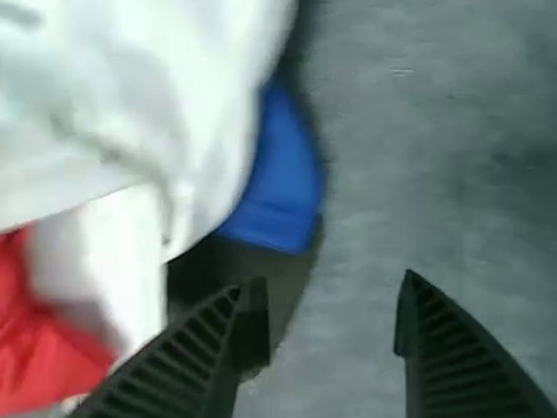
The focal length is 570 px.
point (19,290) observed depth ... 20.0 cm
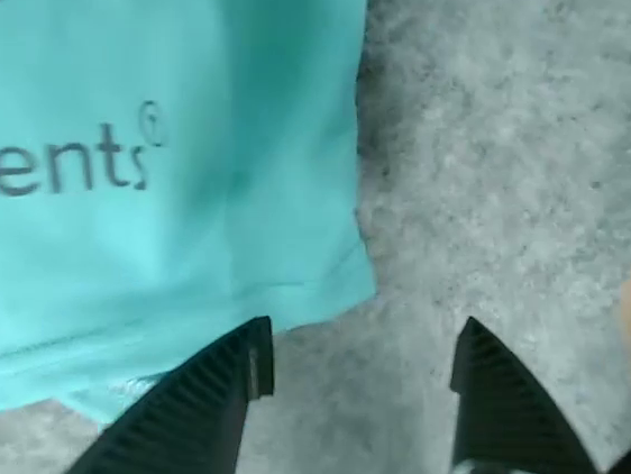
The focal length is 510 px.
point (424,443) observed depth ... 20.1 cm
